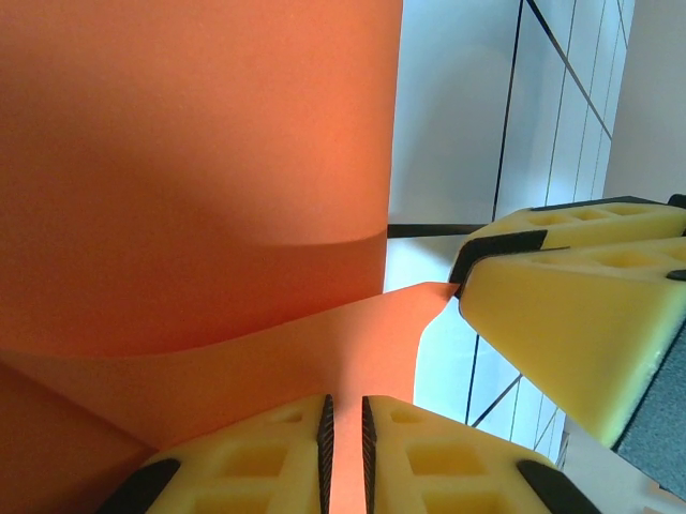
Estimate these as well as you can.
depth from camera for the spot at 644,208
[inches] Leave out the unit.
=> 4.8
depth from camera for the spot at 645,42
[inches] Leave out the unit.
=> 20.1
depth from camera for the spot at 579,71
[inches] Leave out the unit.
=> 11.3
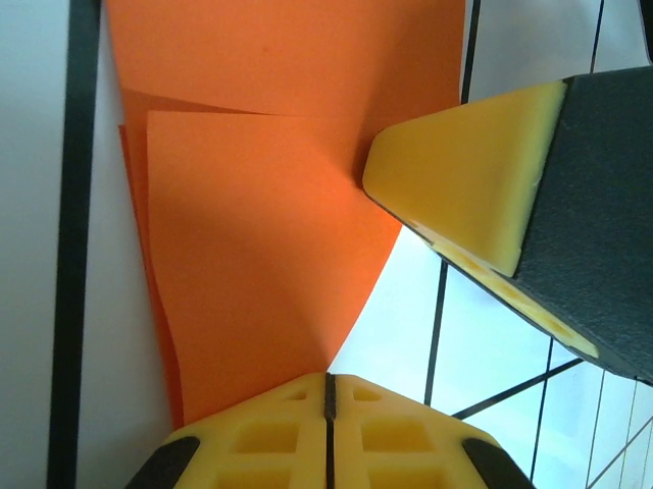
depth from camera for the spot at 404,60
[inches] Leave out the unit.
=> 4.0
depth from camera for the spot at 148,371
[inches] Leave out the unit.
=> 2.8
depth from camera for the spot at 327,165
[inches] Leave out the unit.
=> 3.5
